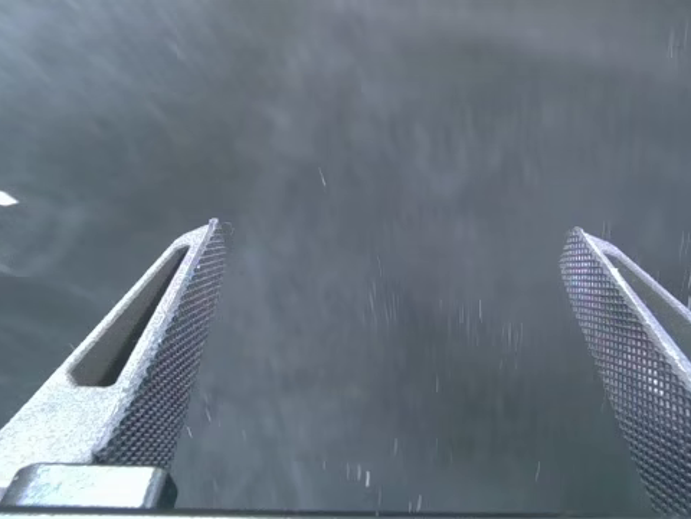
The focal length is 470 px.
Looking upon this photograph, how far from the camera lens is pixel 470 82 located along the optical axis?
0.285 metres

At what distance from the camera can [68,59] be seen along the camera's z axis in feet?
0.977

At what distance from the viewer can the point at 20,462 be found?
0.225 ft

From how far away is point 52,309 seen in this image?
0.227m

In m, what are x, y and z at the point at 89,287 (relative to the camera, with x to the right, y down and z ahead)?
(-0.125, 0.014, 0.232)

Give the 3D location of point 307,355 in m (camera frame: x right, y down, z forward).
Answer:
(-0.017, 0.044, 0.215)

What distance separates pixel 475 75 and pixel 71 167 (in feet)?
0.794

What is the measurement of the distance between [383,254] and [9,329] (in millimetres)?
182

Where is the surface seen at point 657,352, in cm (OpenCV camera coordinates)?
(6.0, 1.8, 8.7)

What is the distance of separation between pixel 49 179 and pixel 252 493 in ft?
0.653

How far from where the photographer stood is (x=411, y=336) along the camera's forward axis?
0.713 ft

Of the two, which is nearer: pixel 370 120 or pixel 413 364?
pixel 413 364

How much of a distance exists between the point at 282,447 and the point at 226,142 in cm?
16.8

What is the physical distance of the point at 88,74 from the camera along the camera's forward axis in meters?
0.292

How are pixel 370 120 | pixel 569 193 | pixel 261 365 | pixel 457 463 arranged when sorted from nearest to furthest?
pixel 457 463 < pixel 261 365 < pixel 569 193 < pixel 370 120

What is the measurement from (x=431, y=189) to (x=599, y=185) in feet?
0.304

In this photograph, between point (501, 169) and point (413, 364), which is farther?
point (501, 169)

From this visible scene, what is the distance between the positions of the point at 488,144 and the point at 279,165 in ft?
0.389

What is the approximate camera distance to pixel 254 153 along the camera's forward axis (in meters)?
0.265

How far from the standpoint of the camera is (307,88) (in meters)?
0.284

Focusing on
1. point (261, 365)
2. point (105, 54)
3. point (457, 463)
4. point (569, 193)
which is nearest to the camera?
point (457, 463)

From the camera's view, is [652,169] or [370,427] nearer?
[370,427]

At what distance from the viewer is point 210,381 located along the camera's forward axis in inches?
8.30
